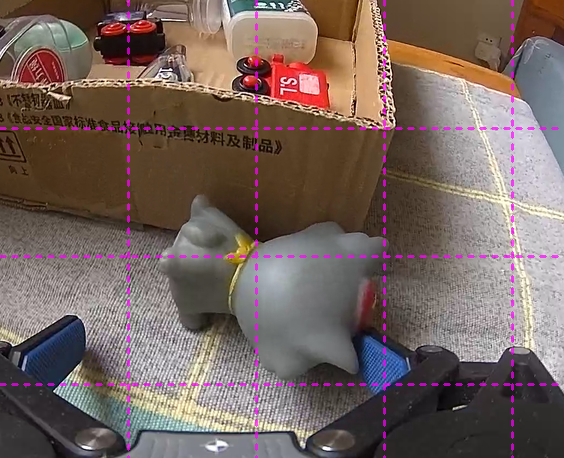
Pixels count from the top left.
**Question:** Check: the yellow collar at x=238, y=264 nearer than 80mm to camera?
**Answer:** no

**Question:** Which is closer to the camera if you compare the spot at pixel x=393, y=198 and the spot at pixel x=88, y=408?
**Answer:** the spot at pixel x=88, y=408

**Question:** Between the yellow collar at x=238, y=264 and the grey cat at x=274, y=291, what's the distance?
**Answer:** 18mm

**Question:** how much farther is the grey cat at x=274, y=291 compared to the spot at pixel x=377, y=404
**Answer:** 56mm

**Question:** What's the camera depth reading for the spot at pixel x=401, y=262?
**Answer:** 192mm

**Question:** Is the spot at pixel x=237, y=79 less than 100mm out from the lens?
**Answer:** no

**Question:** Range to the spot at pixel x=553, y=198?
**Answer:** 241mm

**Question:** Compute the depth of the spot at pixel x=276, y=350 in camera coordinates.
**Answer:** 127mm

